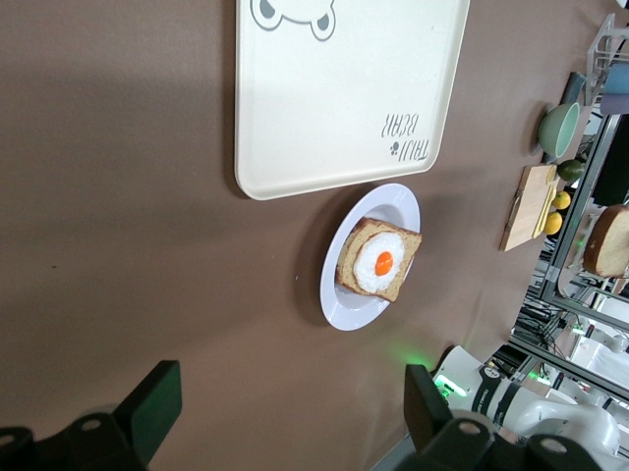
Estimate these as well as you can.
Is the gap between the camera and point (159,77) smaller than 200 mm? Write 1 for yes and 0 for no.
0
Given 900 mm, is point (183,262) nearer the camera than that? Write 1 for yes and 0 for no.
1
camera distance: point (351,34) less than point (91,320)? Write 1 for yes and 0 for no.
0
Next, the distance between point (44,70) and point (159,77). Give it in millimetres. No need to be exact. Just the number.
74
